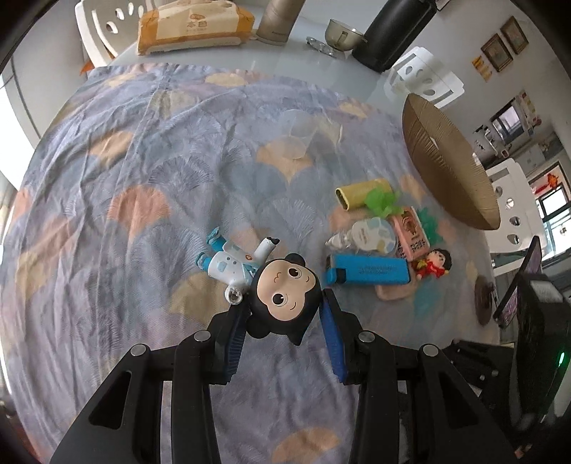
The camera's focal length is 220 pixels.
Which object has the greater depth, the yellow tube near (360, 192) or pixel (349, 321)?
the yellow tube near (360, 192)
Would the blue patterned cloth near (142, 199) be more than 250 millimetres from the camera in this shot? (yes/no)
no
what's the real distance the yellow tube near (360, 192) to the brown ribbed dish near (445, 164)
119 millimetres
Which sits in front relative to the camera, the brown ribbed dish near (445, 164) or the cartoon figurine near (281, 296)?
the cartoon figurine
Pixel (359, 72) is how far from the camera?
392 millimetres
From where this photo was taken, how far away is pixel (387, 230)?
196 millimetres
